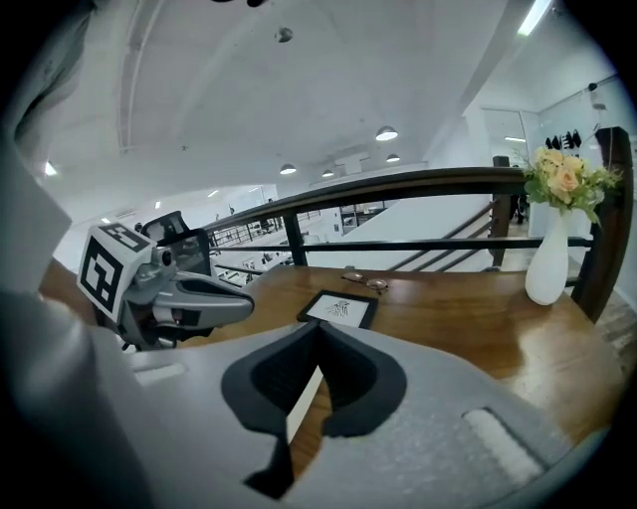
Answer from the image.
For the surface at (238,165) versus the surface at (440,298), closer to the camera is the surface at (440,298).
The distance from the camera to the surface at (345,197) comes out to 49.5 cm.
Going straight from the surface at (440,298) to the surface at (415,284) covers 7.6 cm.
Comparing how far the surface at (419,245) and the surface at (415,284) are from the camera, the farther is the surface at (419,245).
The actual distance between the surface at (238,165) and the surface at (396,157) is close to 515.6 cm.
